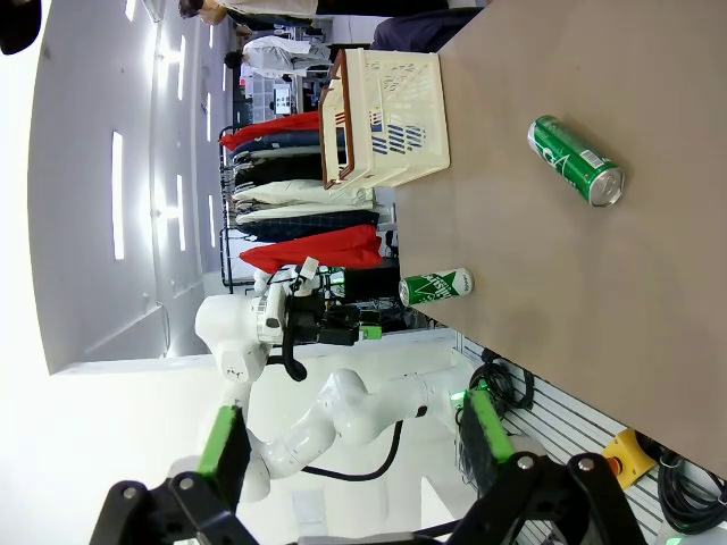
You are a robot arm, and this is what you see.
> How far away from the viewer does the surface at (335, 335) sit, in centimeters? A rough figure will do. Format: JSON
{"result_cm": 69}
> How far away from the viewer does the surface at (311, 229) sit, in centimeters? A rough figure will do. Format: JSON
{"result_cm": 208}
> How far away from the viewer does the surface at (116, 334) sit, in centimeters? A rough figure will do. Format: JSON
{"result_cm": 290}
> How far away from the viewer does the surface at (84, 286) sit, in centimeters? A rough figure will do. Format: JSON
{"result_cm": 238}
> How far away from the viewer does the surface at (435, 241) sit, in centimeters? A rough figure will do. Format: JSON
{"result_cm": 91}
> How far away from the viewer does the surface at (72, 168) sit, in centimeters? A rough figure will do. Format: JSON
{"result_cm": 216}
